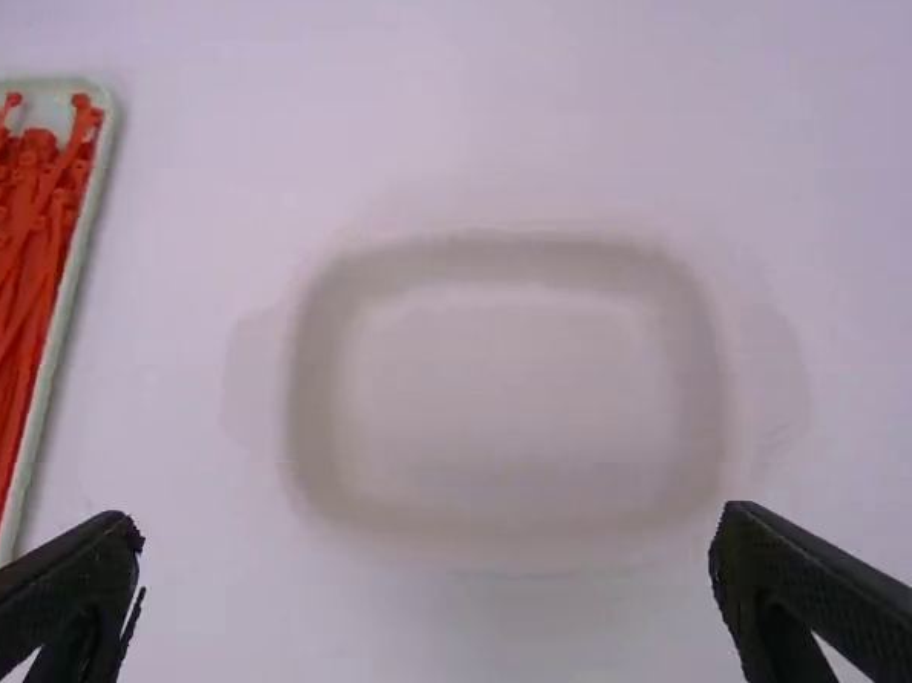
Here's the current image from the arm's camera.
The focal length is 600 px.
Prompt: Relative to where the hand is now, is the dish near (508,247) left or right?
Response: Right

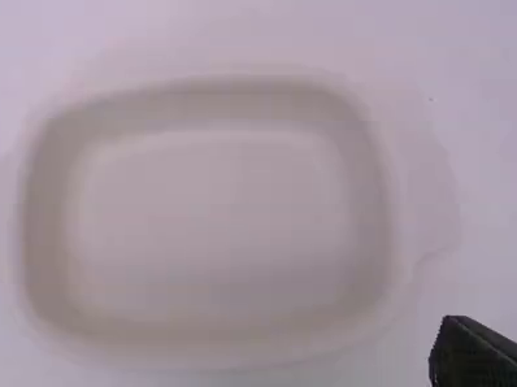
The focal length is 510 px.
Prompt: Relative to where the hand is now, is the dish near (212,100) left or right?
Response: Right

